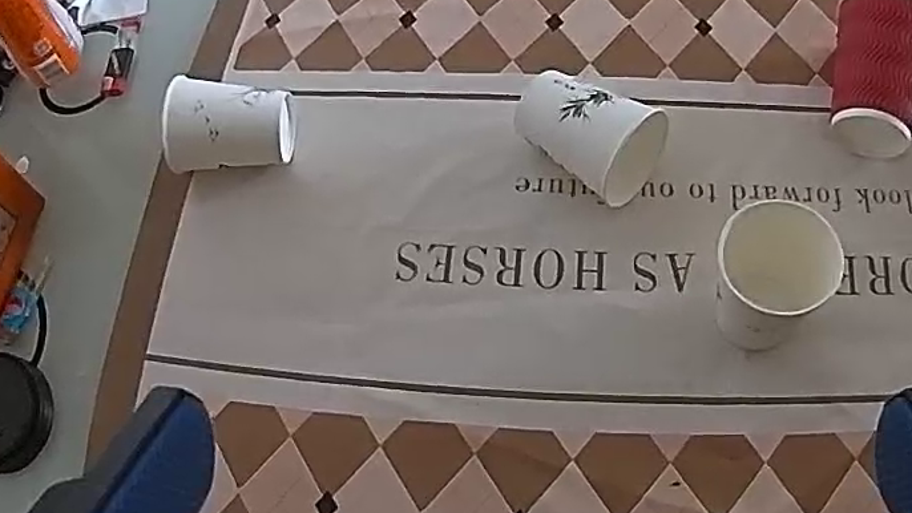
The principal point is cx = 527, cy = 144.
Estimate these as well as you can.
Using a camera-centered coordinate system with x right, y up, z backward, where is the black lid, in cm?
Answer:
(-39.9, -19.2, -48.7)
